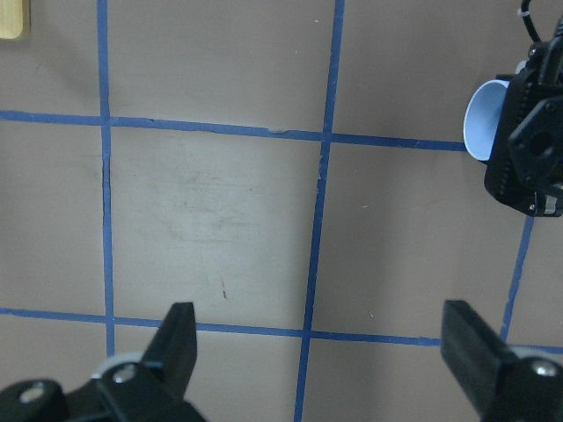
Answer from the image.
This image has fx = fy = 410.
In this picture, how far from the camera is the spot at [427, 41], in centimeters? 42.5
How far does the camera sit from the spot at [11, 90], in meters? 0.438
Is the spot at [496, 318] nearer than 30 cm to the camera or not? No
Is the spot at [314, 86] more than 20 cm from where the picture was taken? Yes
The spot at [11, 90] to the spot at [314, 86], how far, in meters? 0.323
